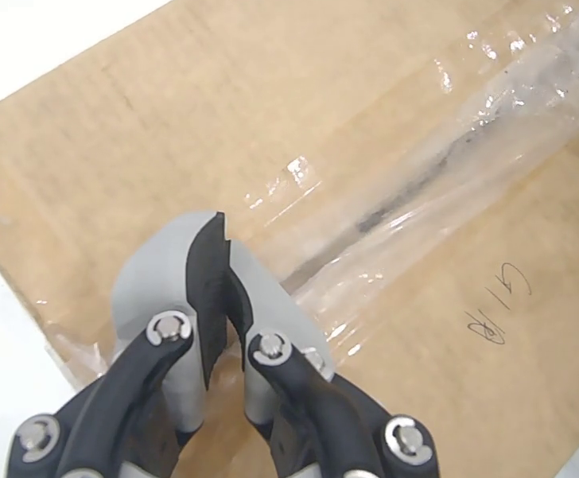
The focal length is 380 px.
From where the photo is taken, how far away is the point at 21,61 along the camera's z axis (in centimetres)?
28.2

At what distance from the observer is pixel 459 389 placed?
15.3cm

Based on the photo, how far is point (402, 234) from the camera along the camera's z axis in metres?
0.160

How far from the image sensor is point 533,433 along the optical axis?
6.13 inches

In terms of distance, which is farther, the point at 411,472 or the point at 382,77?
the point at 382,77

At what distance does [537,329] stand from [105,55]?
0.677 ft

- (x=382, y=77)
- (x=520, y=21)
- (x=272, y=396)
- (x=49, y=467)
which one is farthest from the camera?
(x=520, y=21)

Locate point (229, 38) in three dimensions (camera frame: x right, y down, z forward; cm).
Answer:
(-2.5, -8.4, 15.6)

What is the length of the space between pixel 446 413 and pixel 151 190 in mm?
138

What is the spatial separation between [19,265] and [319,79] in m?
0.138

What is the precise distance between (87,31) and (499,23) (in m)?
0.304

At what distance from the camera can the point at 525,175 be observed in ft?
0.598

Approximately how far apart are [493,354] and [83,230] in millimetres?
163

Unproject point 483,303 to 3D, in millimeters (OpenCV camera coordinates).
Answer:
(77, 26, 164)

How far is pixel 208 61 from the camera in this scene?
15.2cm

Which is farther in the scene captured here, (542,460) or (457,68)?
(457,68)

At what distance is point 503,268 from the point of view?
0.170 m

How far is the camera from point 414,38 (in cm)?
17.8

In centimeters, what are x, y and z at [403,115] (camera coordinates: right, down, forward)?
(4.7, -5.1, 16.8)

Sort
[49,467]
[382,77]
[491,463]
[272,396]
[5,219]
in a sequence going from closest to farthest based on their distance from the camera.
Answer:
1. [49,467]
2. [272,396]
3. [5,219]
4. [491,463]
5. [382,77]

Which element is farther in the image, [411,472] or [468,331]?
[468,331]

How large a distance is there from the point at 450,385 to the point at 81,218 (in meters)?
0.151

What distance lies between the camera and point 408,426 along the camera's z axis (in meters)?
0.079
